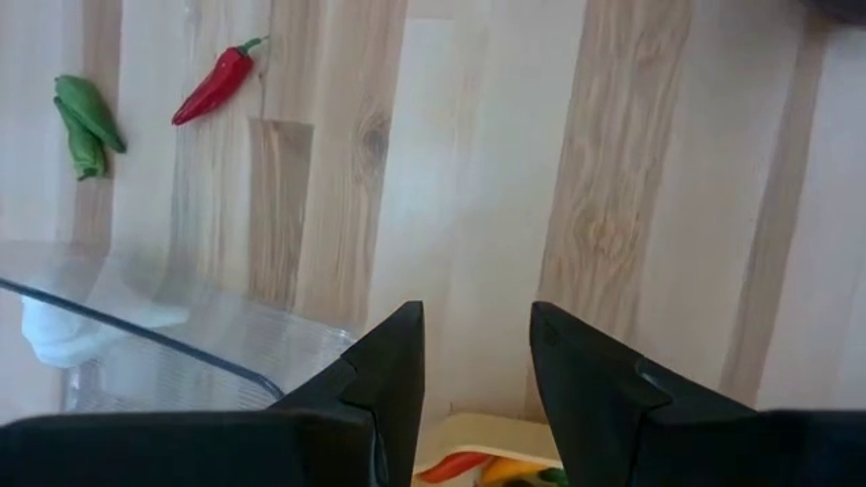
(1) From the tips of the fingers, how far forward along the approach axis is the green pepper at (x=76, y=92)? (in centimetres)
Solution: 17.4 cm
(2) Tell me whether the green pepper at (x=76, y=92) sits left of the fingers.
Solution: Yes
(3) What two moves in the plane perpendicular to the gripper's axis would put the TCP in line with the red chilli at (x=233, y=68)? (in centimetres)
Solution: 12.0 cm left; 6.6 cm up
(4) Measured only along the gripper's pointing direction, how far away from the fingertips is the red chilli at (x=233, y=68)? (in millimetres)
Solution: 154 mm
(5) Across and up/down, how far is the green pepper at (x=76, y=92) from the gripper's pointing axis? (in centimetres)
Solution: 22.4 cm left; 5.4 cm up
